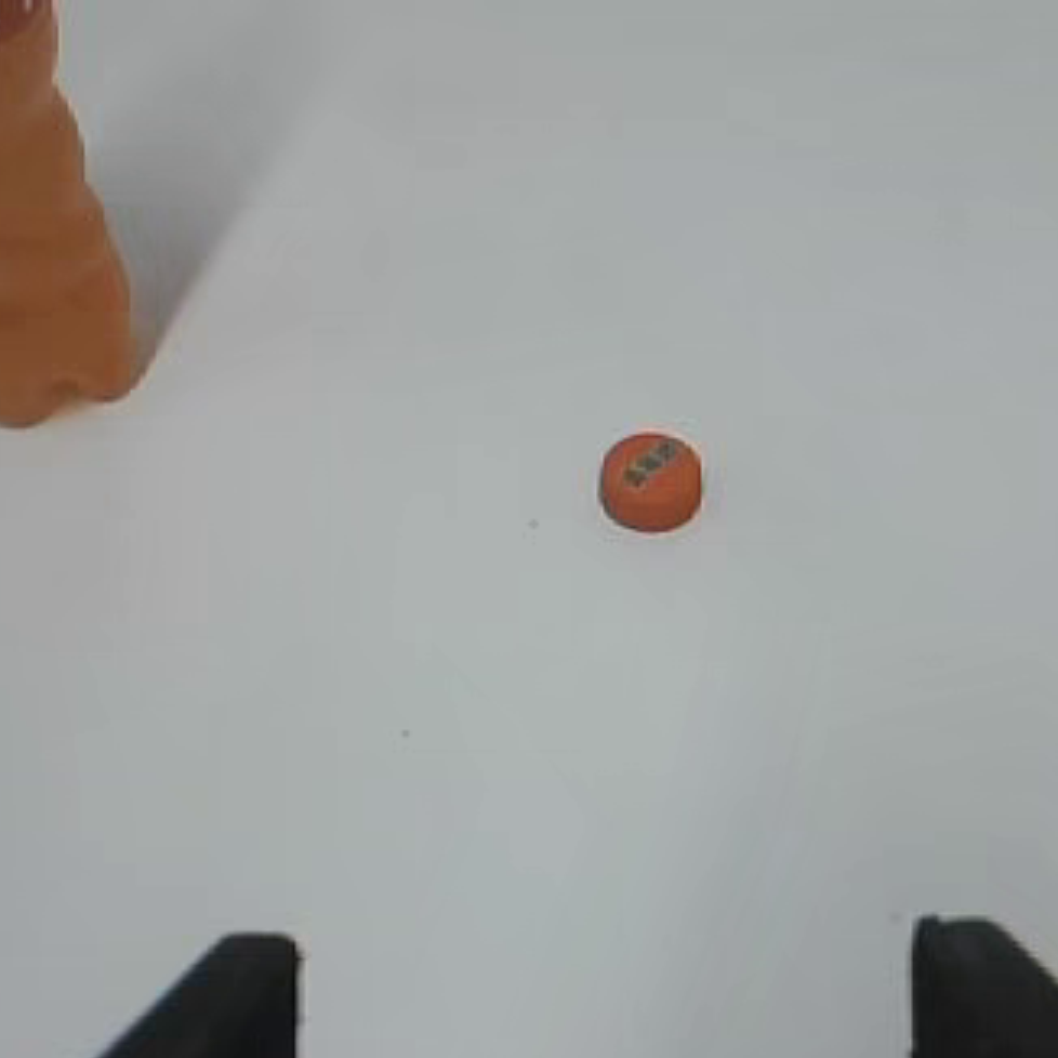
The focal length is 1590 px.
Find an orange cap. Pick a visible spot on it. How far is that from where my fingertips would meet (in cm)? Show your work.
Where the fingertips would meet: pixel (615, 1053), depth ~ 12.1 cm
Orange cap: pixel (647, 472), depth ~ 43.8 cm
Ahead = object depth - fingertip depth = 43.8 - 12.1 = 31.7 cm
Right of the fingertips ~ 0.6 cm
Down from the fingertips ~ -9.3 cm
Distance = sqrt(ahead**2 + right**2 + down**2) = sqrt(31.7**2 + 0.6**2 + (-9.3)**2) = 33.0 cm
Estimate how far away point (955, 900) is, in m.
0.376
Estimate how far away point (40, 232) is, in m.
0.418
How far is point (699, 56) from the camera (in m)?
0.585
